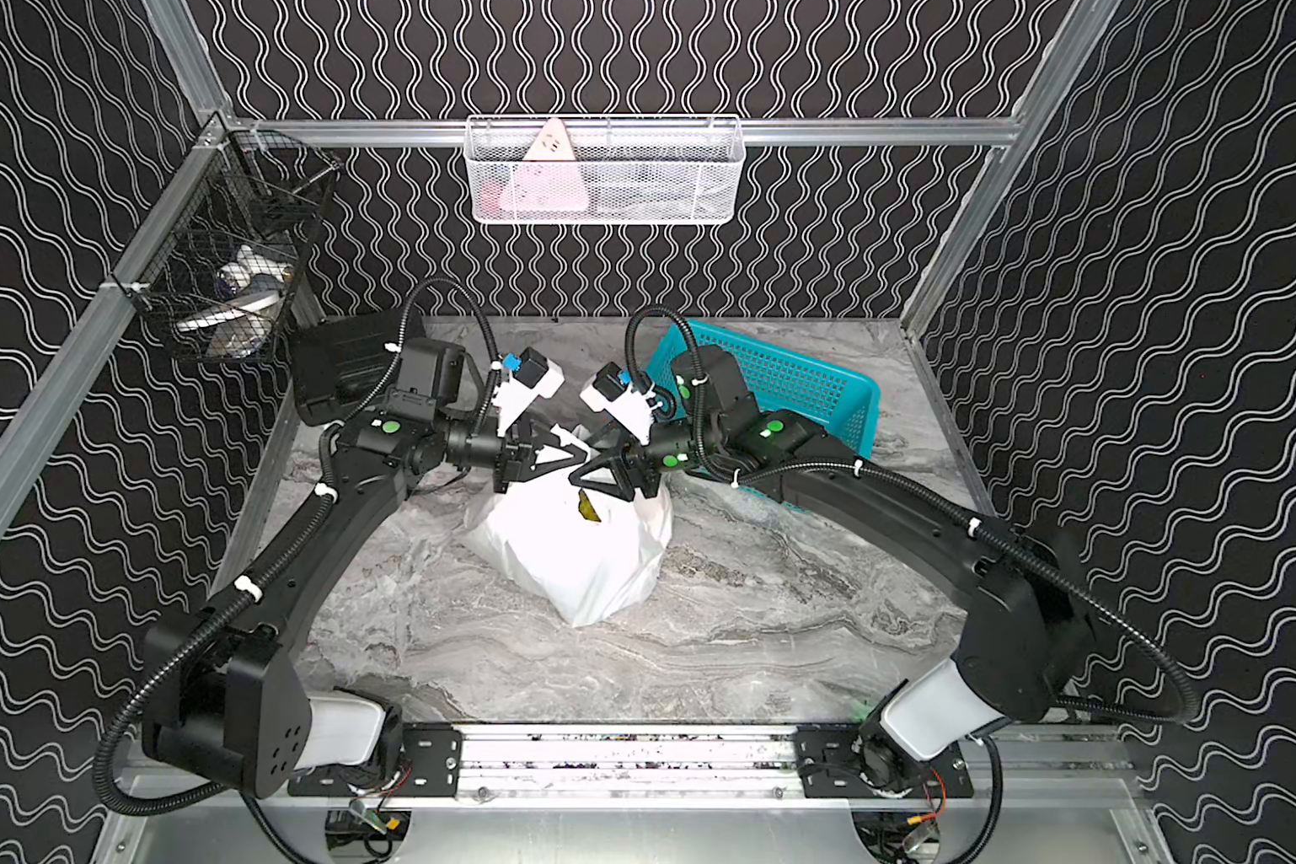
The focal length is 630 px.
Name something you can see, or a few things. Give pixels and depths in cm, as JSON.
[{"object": "pink triangular card", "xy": [548, 177], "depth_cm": 90.5}, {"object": "aluminium base rail", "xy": [500, 767], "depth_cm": 77.0}, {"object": "black wire mesh basket", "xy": [219, 271], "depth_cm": 85.8}]
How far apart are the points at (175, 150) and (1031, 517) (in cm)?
133.6
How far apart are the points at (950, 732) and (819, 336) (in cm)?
77.1
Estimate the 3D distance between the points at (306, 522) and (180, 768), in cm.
17.9
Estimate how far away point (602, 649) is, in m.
0.85
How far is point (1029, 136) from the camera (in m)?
0.94
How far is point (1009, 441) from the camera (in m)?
0.98
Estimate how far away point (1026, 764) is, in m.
0.77
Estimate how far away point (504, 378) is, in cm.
65.4
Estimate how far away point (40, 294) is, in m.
0.63
